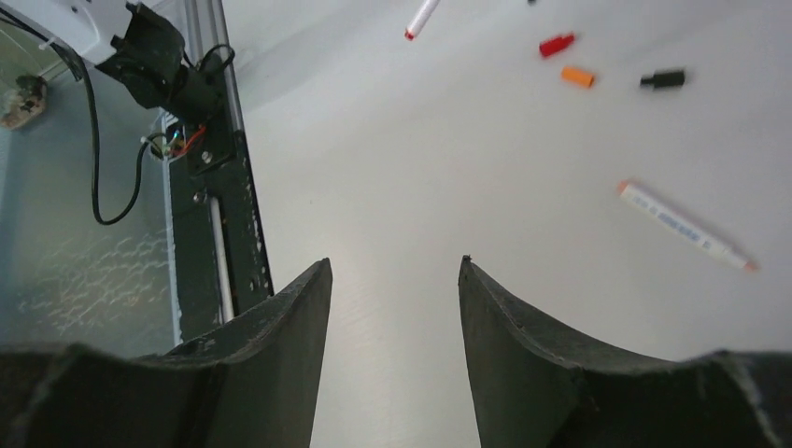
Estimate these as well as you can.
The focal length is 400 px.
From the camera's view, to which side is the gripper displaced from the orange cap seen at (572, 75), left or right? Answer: left
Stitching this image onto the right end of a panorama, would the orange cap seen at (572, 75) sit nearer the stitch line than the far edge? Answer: no
